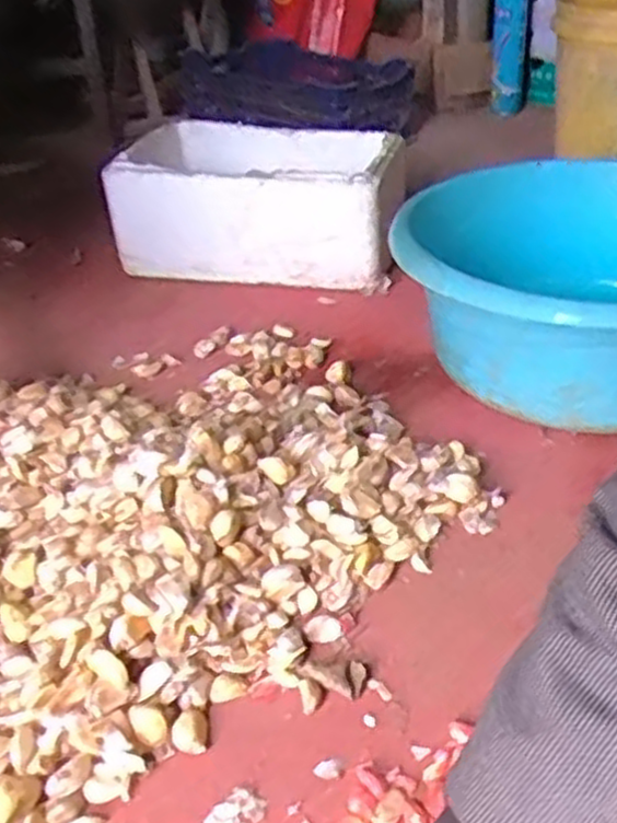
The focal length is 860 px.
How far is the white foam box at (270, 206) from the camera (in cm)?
111.3
